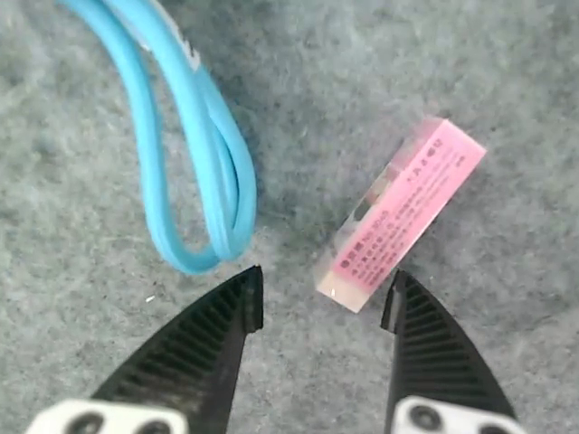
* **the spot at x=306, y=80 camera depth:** 0.12 m
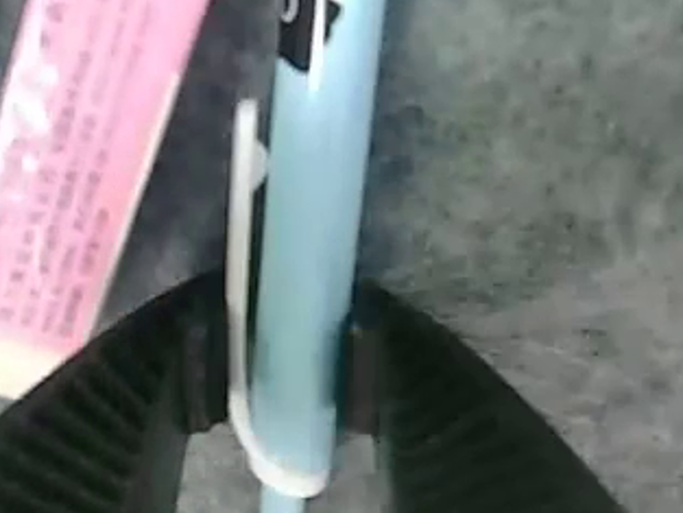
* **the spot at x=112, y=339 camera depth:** 0.11 m
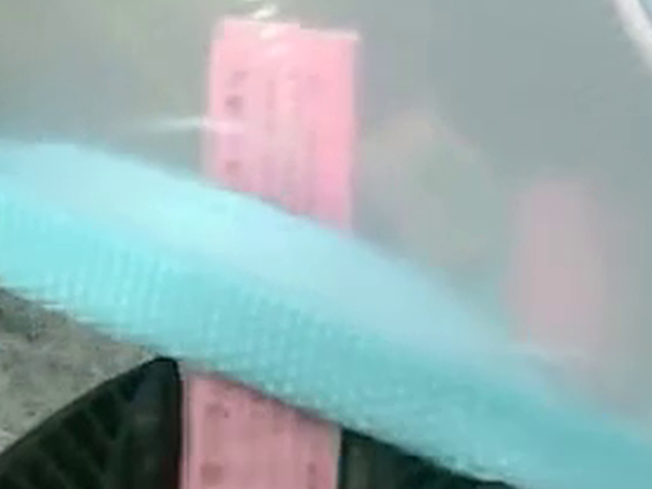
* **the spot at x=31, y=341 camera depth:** 0.23 m
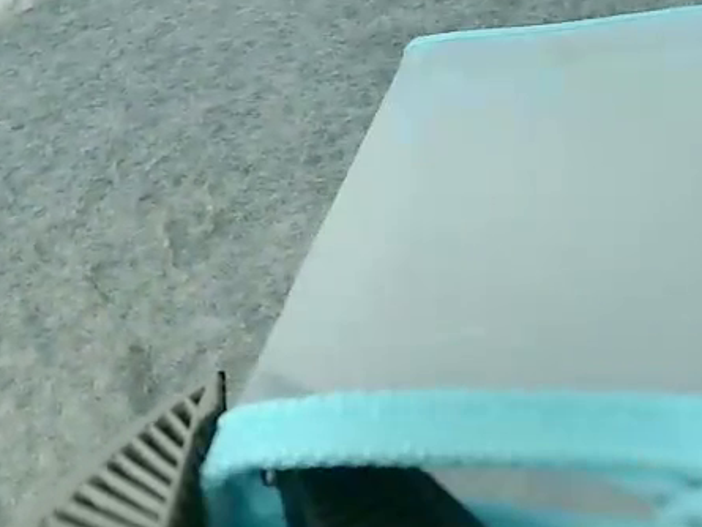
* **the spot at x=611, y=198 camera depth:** 0.21 m
